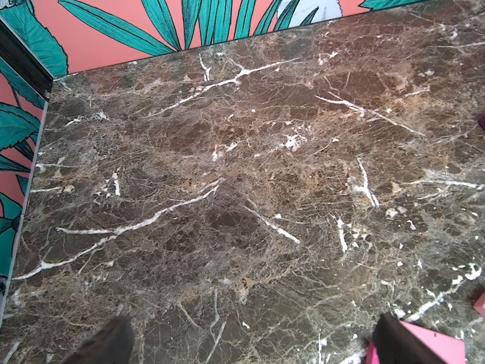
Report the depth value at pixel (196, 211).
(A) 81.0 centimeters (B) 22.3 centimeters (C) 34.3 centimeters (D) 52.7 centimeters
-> (C)
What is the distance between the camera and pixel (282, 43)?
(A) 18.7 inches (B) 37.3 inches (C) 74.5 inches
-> (A)
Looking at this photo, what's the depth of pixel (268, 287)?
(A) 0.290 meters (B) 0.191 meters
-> (A)
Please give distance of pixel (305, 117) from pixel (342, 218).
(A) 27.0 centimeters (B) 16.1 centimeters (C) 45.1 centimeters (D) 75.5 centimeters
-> (B)
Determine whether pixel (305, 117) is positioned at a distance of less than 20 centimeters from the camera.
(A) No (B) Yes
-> (A)
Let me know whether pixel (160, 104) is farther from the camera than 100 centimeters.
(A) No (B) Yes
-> (A)
